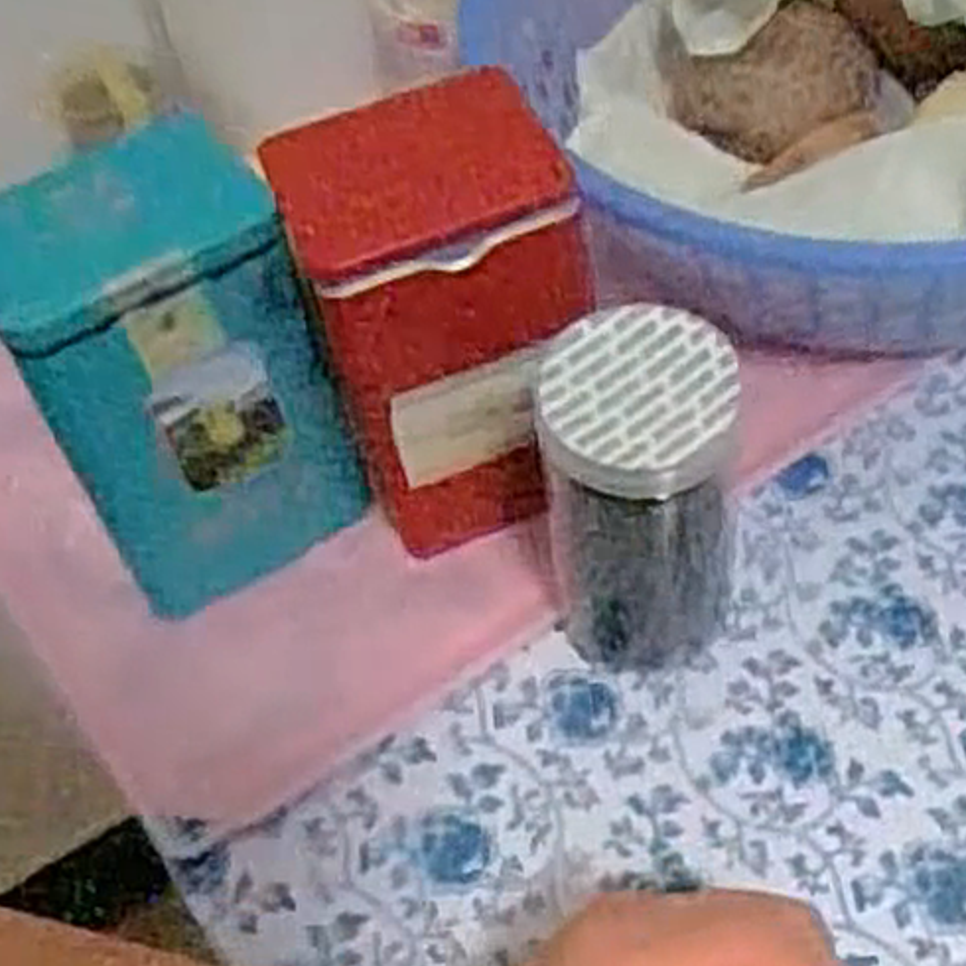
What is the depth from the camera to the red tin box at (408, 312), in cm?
49.8
